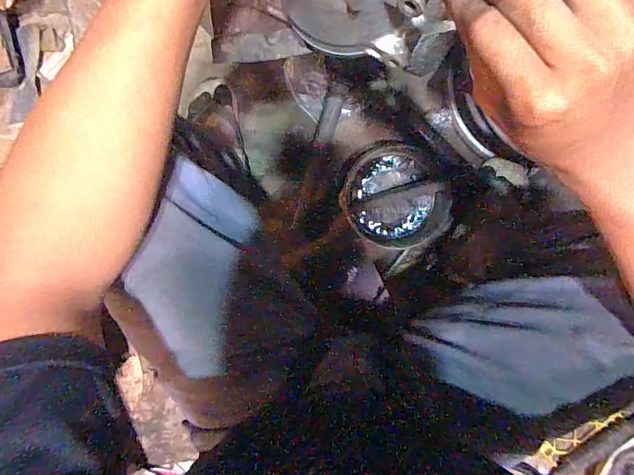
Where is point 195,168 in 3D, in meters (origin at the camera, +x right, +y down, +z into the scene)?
(-0.105, -0.060, 0.342)

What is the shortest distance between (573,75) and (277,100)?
644 millimetres

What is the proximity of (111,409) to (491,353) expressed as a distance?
37.1 cm

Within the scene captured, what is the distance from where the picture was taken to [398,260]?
808mm

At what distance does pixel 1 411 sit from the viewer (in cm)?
20.1

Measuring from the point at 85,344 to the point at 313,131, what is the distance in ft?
2.012

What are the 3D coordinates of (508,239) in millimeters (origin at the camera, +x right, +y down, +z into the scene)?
(356, 3, 733)

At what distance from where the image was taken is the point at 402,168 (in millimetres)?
779

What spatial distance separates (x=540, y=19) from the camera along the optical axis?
182 mm

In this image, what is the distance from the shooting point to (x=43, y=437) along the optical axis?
0.715 ft

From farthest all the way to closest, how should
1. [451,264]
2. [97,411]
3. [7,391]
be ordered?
[451,264] > [97,411] > [7,391]

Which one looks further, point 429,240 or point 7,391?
point 429,240

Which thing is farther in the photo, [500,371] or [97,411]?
[500,371]

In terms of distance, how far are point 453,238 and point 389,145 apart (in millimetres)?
221

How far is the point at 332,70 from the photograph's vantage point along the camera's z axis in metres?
0.711

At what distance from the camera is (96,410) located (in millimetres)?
252

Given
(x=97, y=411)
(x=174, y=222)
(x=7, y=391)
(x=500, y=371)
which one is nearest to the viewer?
(x=7, y=391)

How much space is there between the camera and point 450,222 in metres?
0.776

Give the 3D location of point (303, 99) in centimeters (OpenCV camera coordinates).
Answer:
(-2.6, -26.8, 76.8)

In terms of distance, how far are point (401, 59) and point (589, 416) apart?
355mm

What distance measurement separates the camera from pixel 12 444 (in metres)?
0.203

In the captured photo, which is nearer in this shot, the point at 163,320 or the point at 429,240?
the point at 163,320

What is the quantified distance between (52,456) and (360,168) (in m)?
0.662
